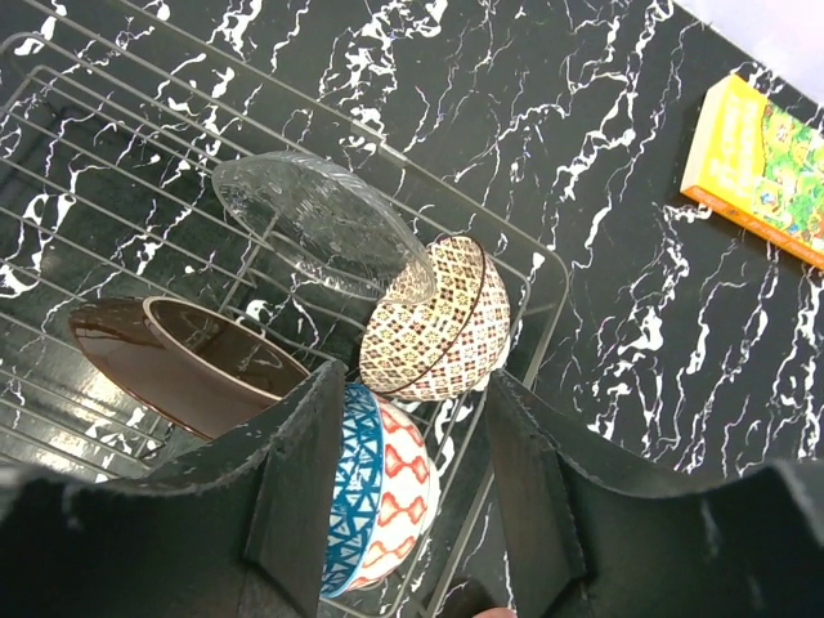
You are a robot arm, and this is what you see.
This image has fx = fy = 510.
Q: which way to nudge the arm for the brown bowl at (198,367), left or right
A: left
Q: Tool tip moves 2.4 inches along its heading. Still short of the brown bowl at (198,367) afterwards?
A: no
